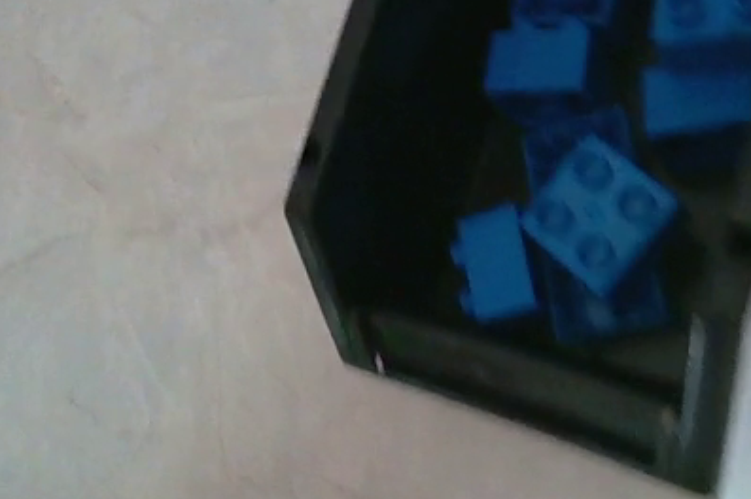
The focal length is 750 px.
How much is the width of the blue brick at (598, 216)? Reply in plain English.

Close to 3.2 cm.

